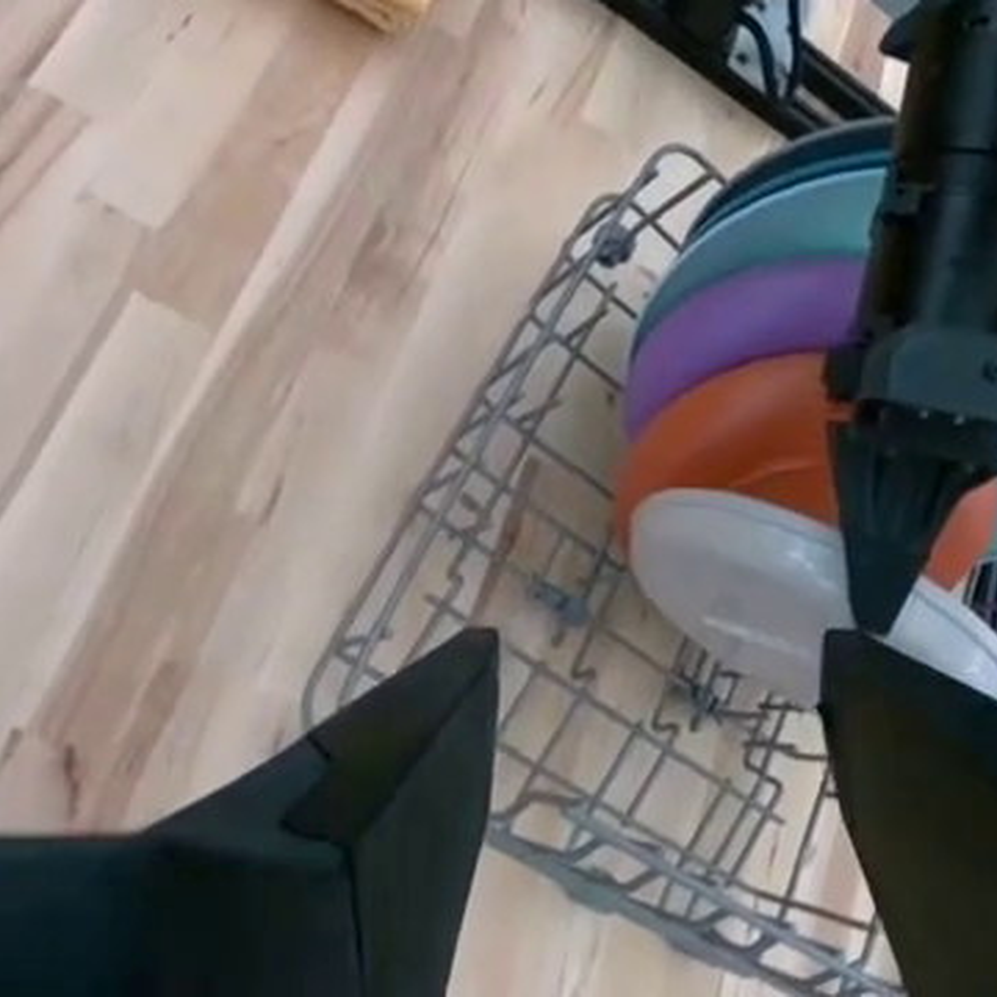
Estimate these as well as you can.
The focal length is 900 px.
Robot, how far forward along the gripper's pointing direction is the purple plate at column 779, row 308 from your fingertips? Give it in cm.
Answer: 28.6
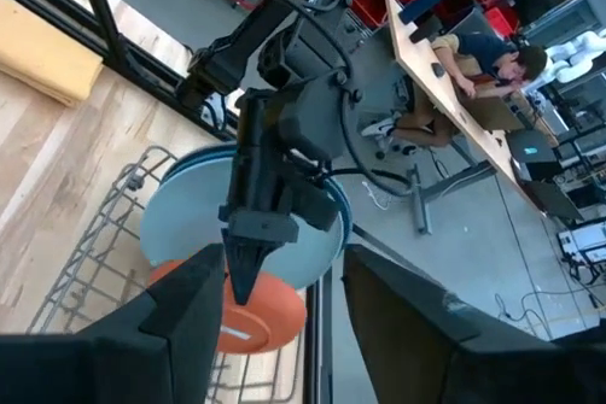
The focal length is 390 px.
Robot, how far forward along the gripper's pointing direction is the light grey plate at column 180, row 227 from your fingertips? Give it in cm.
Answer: 34.7
